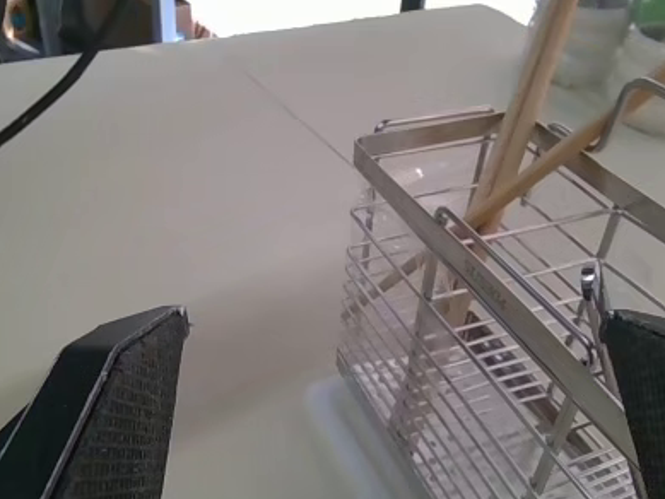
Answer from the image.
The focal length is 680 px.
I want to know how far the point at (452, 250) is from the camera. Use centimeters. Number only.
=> 23.6
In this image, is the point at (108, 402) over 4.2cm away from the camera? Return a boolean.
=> true
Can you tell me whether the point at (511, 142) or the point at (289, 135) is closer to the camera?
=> point at (511, 142)
